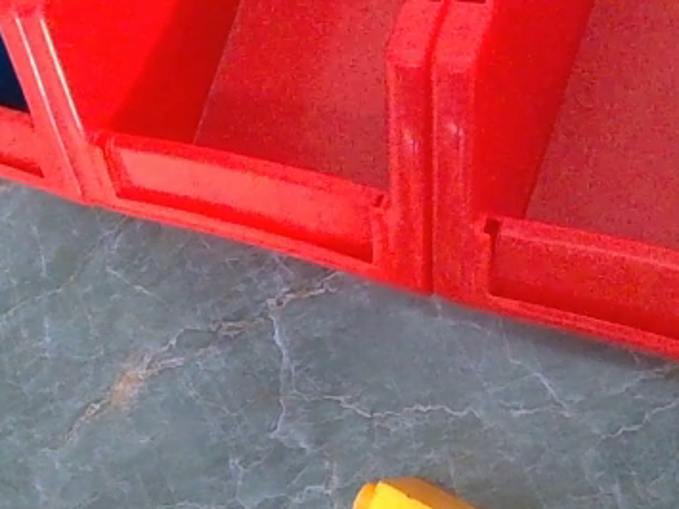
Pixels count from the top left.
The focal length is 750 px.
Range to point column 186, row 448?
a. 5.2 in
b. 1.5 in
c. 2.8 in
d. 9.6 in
d.
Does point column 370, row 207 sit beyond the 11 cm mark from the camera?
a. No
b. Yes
b.
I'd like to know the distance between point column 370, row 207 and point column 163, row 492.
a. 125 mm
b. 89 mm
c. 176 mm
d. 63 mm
a.
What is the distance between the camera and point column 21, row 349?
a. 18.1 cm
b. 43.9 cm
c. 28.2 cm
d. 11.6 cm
c.
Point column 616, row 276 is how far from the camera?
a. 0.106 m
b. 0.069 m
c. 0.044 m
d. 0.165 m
d.
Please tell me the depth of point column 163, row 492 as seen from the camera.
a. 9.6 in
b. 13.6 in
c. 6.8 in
a.
